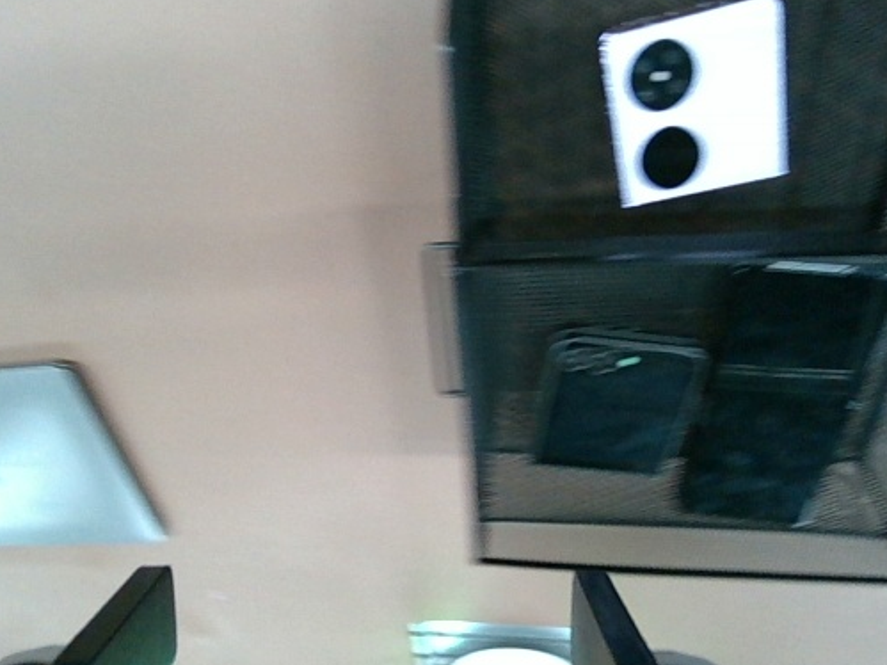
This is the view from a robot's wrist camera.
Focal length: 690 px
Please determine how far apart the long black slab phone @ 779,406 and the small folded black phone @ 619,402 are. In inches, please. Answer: 3.0 in
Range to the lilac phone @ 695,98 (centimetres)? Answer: 31.3 cm
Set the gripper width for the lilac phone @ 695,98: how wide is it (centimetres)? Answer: 7.7 cm
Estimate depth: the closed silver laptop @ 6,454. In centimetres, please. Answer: 63.3 cm
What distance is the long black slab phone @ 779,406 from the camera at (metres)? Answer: 0.336 m
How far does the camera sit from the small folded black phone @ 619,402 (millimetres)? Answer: 348 mm
